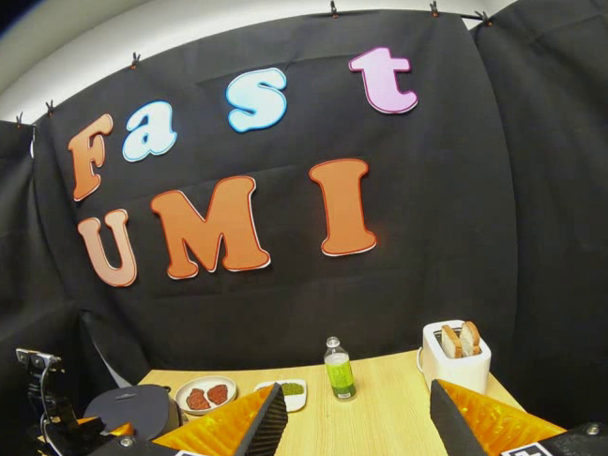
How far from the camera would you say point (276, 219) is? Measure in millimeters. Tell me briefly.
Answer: Looking through the camera, point (276, 219) is about 868 mm away.
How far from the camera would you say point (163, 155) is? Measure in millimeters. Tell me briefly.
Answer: Looking through the camera, point (163, 155) is about 885 mm away.
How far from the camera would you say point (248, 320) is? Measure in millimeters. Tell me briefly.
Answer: Looking through the camera, point (248, 320) is about 916 mm away.
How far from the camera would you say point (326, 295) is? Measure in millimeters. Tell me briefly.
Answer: Looking through the camera, point (326, 295) is about 879 mm away.
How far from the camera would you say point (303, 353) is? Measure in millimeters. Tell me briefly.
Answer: Looking through the camera, point (303, 353) is about 910 mm away.
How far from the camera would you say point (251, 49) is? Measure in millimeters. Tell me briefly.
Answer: Looking through the camera, point (251, 49) is about 824 mm away.
